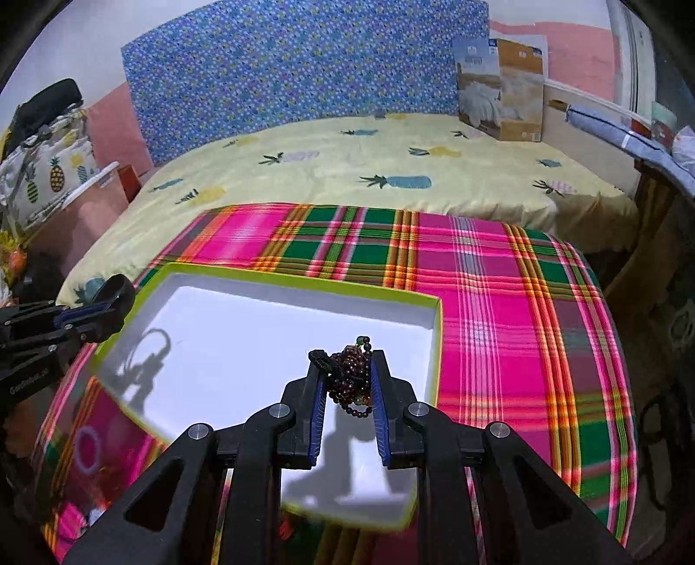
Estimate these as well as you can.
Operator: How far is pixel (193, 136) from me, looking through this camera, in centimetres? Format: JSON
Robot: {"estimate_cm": 104.6}
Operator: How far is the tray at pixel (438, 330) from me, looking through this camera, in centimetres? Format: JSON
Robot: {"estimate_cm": 17.2}
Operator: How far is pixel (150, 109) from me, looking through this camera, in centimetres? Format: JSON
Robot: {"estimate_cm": 85.5}
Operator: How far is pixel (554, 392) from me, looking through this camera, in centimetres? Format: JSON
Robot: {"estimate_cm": 14.5}
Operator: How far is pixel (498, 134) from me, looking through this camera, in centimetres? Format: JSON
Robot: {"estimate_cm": 91.2}
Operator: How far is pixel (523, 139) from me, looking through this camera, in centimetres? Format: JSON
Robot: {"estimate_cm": 91.0}
